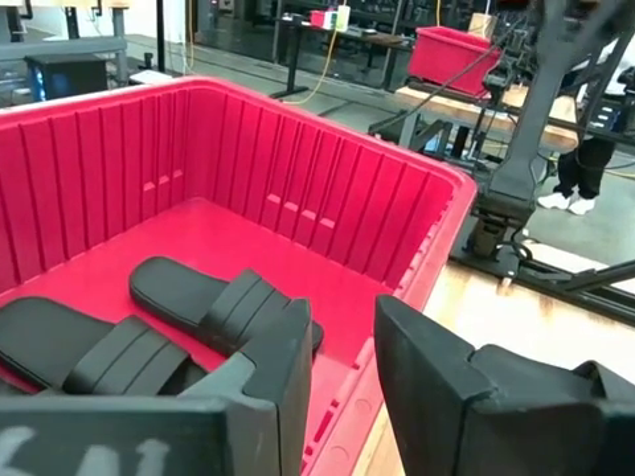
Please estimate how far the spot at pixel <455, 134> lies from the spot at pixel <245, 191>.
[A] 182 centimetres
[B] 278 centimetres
B
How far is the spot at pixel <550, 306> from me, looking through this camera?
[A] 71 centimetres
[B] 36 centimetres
A
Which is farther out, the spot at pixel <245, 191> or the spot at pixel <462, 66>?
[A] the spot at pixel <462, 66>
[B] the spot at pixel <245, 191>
A
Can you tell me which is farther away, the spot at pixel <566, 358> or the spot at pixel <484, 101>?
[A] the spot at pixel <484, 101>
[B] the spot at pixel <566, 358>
A
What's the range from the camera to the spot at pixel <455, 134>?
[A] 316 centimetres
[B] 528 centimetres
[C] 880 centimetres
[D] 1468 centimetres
A
